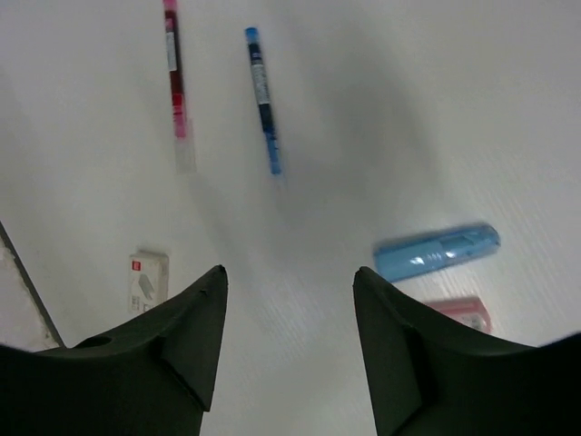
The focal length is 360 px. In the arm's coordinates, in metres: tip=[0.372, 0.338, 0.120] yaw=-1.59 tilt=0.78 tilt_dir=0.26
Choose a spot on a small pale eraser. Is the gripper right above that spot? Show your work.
Small pale eraser: at (148, 267)
Spot straight below the gripper: (336, 231)
Gap right in the image ≈ -0.162 m
Gap up in the image ≈ -0.035 m
Image right, in the arm's axes = (cos(yaw), sin(yaw)) = (cos(-1.59), sin(-1.59)) = (-0.019, -1.000)
Image up, in the arm's axes = (-sin(yaw), cos(yaw)) = (1.000, -0.019)
Move = gap right * image right + gap up * image up = -0.162 * (-0.019, -1.000) + (-0.035) * (1.000, -0.019) = (-0.032, 0.163) m
Goal = tip + move = (0.372, 0.338) + (-0.032, 0.163) = (0.340, 0.501) m
Distance to move = sqrt((-0.032)^2 + 0.163^2) = 0.166 m
Lined up (within 0.02 m)? 0.166 >= 0.02, so no
